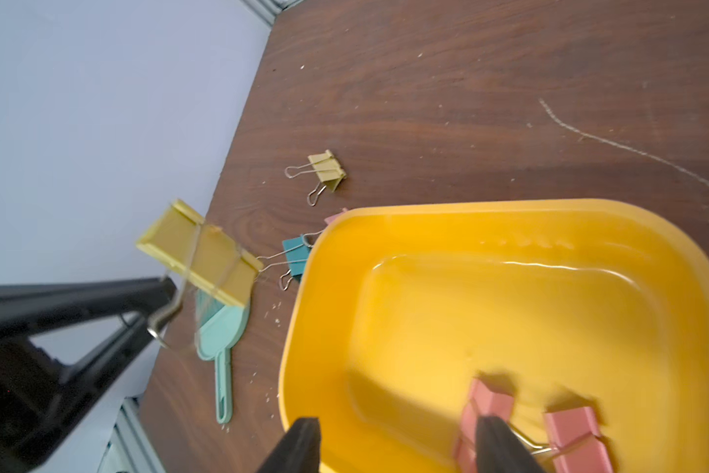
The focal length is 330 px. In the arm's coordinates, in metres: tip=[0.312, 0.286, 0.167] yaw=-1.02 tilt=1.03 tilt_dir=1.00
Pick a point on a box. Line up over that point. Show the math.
Box: pixel (509, 308)
Going straight down, the gripper lands at: (521, 423)
Gap right in the picture ≈ 0.003 m
Gap up in the picture ≈ 0.065 m
Picture right, in the arm's axes = (cos(yaw), sin(yaw)) = (cos(-1.02), sin(-1.02)) = (0.523, -0.852)
Picture up, in the arm's axes = (-sin(yaw), cos(yaw)) = (0.852, 0.523)
Move = gap right × picture right + gap up × picture up = 0.003 × (0.523, -0.852) + 0.065 × (0.852, 0.523) = (0.057, 0.031) m
New position = tip + move = (0.312, 0.286) + (0.057, 0.031) = (0.369, 0.317) m
Length of the move = √(0.057² + 0.031²) = 0.065 m
Lined up to begin with (within 0.02 m)? 0.065 ≥ 0.02, so no
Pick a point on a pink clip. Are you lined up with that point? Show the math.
Pink clip: pixel (483, 406)
Going straight down, the gripper lands at: (521, 423)
Gap right in the picture ≈ -0.018 m
Gap up in the picture ≈ 0.009 m
Picture right, in the arm's axes = (cos(yaw), sin(yaw)) = (cos(-1.02), sin(-1.02)) = (0.523, -0.852)
Picture up, in the arm's axes = (-sin(yaw), cos(yaw)) = (0.852, 0.523)
Move = gap right × picture right + gap up × picture up = -0.018 × (0.523, -0.852) + 0.009 × (0.852, 0.523) = (-0.002, 0.020) m
New position = tip + move = (0.312, 0.286) + (-0.002, 0.020) = (0.310, 0.306) m
Length of the move = √((-0.002)² + 0.020²) = 0.02010 m
Lined up (within 0.02 m)? 0.02010 ≥ 0.02, so no
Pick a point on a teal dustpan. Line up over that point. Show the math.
Teal dustpan: pixel (222, 329)
Going straight down, the gripper lands at: (521, 423)
Gap right in the picture ≈ -0.369 m
Gap up in the picture ≈ 0.093 m
Picture right, in the arm's axes = (cos(yaw), sin(yaw)) = (cos(-1.02), sin(-1.02)) = (0.523, -0.852)
Picture up, in the arm's axes = (-sin(yaw), cos(yaw)) = (0.852, 0.523)
Move = gap right × picture right + gap up × picture up = -0.369 × (0.523, -0.852) + 0.093 × (0.852, 0.523) = (-0.114, 0.363) m
New position = tip + move = (0.312, 0.286) + (-0.114, 0.363) = (0.198, 0.649) m
Length of the move = √((-0.114)² + 0.363²) = 0.380 m
Lined up to begin with (within 0.02 m)? 0.380 ≥ 0.02, so no
